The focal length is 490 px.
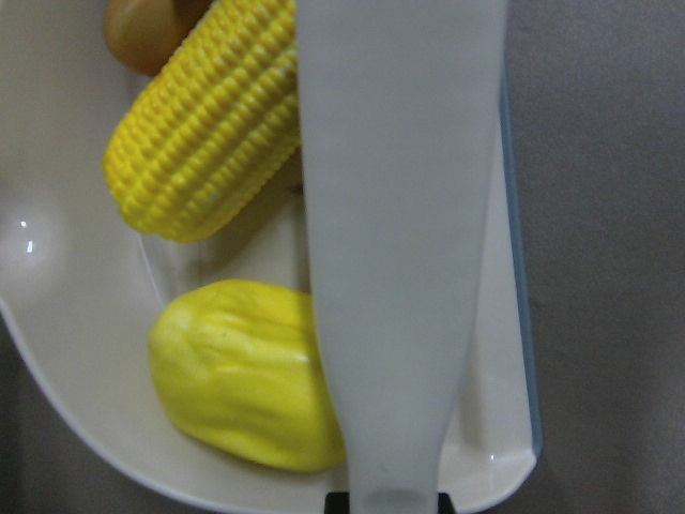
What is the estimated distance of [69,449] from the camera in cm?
24.2

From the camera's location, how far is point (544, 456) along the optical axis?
188 millimetres

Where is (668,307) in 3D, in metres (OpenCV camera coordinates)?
(0.116, 0.019, 0.176)

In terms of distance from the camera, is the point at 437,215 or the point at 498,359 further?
the point at 498,359

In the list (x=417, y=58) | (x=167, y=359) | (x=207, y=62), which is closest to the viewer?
(x=417, y=58)

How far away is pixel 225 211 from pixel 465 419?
0.394 feet

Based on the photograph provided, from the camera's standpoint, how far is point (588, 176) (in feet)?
0.591

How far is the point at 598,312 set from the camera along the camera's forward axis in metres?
0.182

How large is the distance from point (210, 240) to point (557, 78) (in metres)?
0.152

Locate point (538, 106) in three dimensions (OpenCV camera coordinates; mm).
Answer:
(72, -55, 183)

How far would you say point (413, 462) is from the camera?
12.6 cm

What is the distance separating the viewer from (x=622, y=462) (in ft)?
0.598

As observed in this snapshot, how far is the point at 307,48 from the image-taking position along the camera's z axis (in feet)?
0.348

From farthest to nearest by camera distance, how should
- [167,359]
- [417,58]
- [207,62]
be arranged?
[167,359] > [207,62] > [417,58]

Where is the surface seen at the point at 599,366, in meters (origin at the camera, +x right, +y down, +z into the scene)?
(0.094, 0.041, 0.182)

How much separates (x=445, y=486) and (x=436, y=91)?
0.145 meters

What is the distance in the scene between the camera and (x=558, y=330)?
0.606 feet

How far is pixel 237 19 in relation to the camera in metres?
0.147

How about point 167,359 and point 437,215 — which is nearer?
point 437,215

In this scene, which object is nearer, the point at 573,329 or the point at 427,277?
the point at 427,277

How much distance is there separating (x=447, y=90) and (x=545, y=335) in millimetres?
116

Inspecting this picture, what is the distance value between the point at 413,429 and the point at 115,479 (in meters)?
0.181

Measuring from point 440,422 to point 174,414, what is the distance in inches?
3.99
